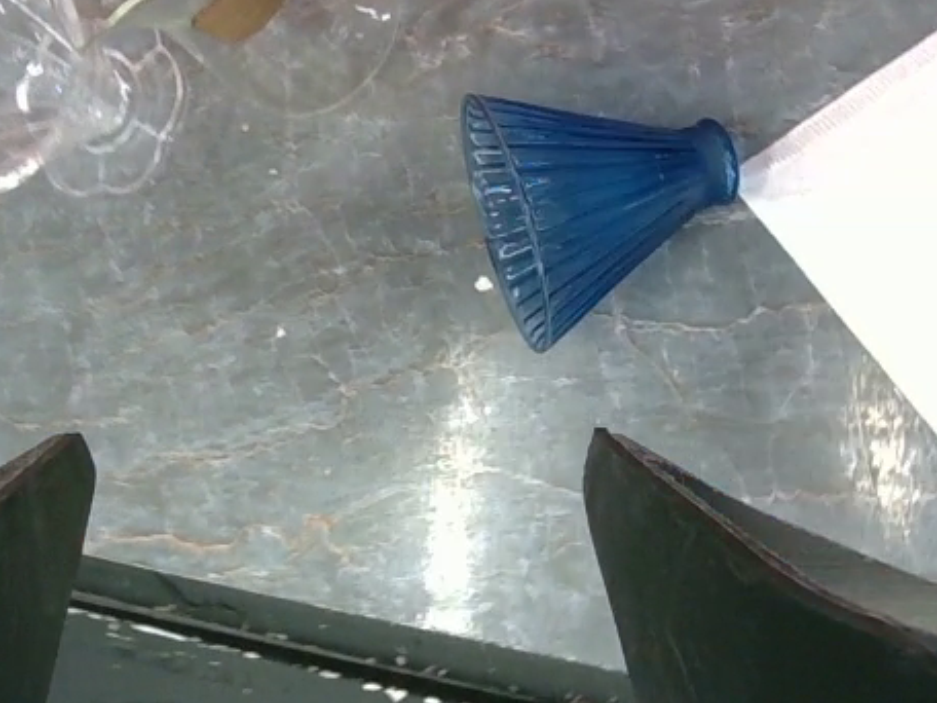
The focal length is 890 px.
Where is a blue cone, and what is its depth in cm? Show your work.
Pixel: (590, 183)
Endpoints: (582, 318), (603, 117)
Size in the image = √((603 − 582)² + (318 − 117)²) = 202 px
Physical size ≈ 6.8 cm
Distance = focal length × physical size / size in the image = 890 × 6.8 / 202 = 30.0 cm
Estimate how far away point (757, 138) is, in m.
0.319
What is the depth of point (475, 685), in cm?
37.8
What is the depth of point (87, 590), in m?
0.468
